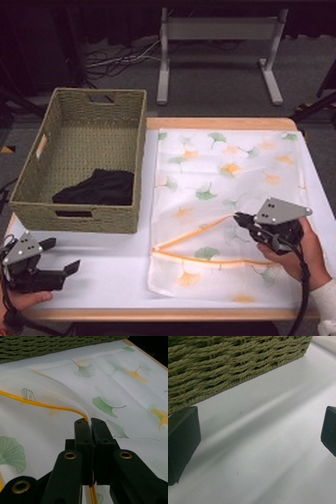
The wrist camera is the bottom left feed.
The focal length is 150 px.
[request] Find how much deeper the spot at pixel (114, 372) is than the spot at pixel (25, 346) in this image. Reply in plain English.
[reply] by 2.5in
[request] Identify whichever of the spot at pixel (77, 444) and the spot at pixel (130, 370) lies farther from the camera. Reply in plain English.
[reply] I think the spot at pixel (130, 370).
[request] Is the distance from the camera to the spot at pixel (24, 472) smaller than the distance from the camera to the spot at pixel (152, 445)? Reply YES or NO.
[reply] YES
